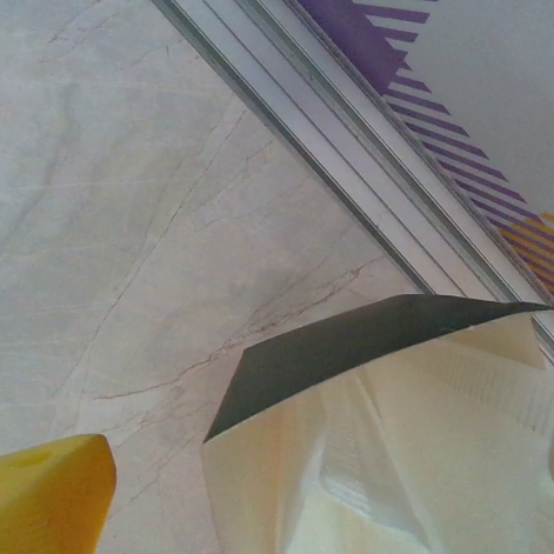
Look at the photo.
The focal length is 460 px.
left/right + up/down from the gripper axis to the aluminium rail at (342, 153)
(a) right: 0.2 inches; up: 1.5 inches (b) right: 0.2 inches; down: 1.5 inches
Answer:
a
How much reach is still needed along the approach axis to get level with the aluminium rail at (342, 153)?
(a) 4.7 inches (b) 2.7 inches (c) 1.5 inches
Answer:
a
